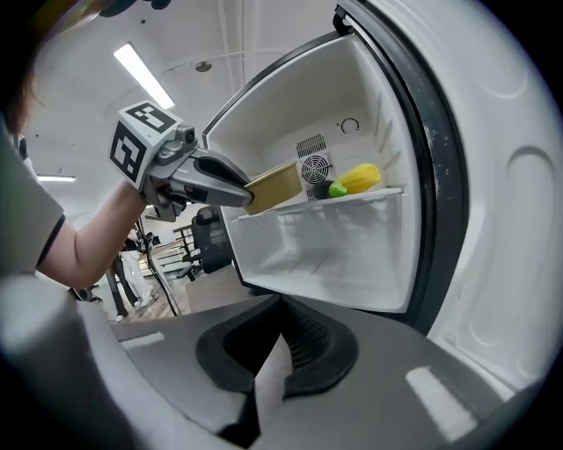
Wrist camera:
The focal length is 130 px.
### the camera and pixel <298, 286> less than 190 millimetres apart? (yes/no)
No.

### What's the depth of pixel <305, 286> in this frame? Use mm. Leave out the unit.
280

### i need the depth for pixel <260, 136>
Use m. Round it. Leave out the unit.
0.36

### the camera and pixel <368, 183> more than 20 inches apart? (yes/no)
No.

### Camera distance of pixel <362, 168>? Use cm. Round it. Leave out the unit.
21

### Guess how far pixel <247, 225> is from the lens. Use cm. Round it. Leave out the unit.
39

